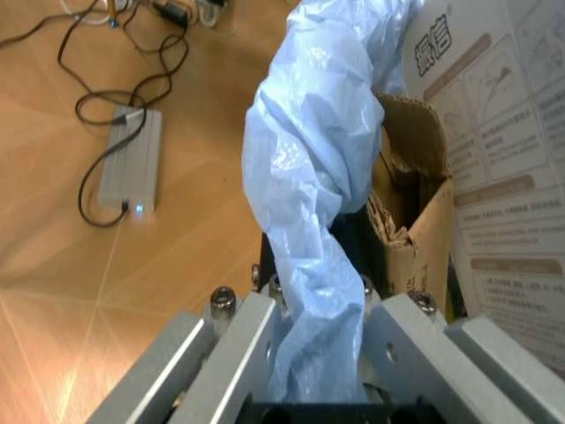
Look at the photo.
Work out how far pixel (215, 35) is from the camera's viewpoint. I need it in cm. No need to be exact. Number only.
118
What is the depth value of pixel (20, 43) in cm? No need to be exact. Number only.
89
In the actual world, pixel (62, 87) is how far from pixel (146, 229) in cm? No need to be exact. Number only.
46
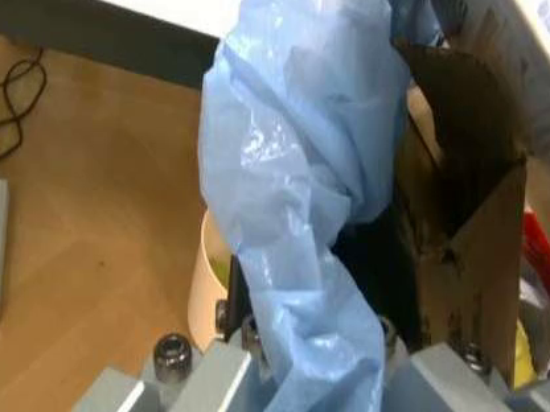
Work out how far pixel (185, 152) is from the camera's viewpoint. I need it in cm. No need to be exact. Number only.
122
What is the depth value of pixel (77, 305) in cm? No need to be exact. Number only.
90
In the actual world, pixel (126, 3) is how far from pixel (136, 137) in cm? No need to be exact. Number only.
100
